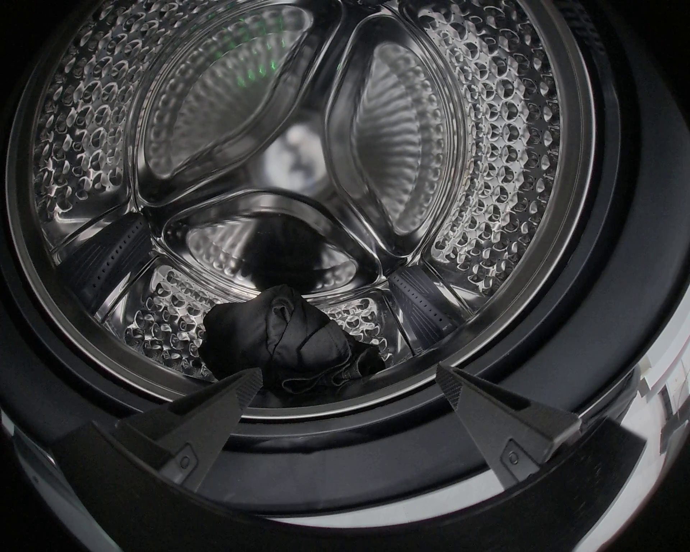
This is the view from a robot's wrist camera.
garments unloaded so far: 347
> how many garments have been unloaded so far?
347 garments have been unloaded so far.
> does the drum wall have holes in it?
Yes, the metal wall of the drum is perforated.
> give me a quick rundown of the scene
The camera is looking into the shiny perforated metal drum of a laundry machine, with a dark rubber-like rim around the opening. A bunched-up piece of black fabric sits at the bottom of the drum. Two dark gripper fingers reach in from the lower edge of the view.
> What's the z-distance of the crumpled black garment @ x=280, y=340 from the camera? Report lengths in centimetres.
Close to 21.0 cm.
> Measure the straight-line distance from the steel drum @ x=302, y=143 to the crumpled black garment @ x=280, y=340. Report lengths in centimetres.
I'd say 23.3 cm.
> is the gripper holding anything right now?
No, the jaws are open with nothing between them.
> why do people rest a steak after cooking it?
Resting lets the juices settle back into the meat so less runs out when it's cut.
